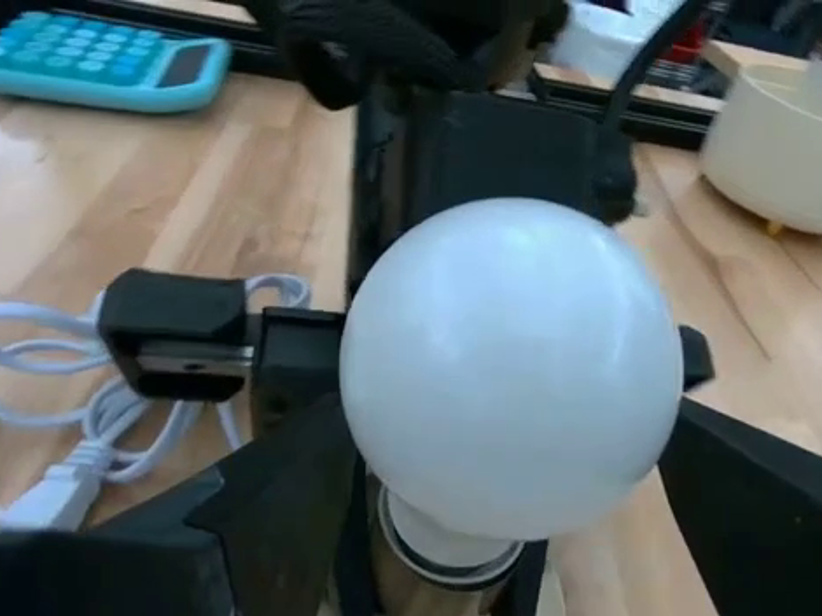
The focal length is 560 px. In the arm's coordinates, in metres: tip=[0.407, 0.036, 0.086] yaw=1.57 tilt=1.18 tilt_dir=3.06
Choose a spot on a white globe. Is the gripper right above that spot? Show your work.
White globe: at (513, 349)
Where the gripper would land: (504, 405)
Gap right in the image ≈ -0.007 m
Gap up in the image ≈ -0.012 m, ignoring height (the point only appears above the landing spot because of the viewpoint)
Image right, in the arm's axes = (cos(yaw), sin(yaw)) = (cos(1.57), sin(1.57)) = (0.001, 1.000)
Image up, in the arm's axes = (-sin(yaw), cos(yaw)) = (-1.000, 0.001)
Move = gap right × image right + gap up × image up = -0.007 × (0.001, 1.000) + (-0.012) × (-1.000, 0.001) = (0.012, -0.007) m
Goal = tip + move = (0.407, 0.036) + (0.012, -0.007) = (0.419, 0.029) m
Distance to move = √(0.012² + (-0.007)²) = 0.014 m
Lined up (within 0.02 m)? 0.014 < 0.02, so yes
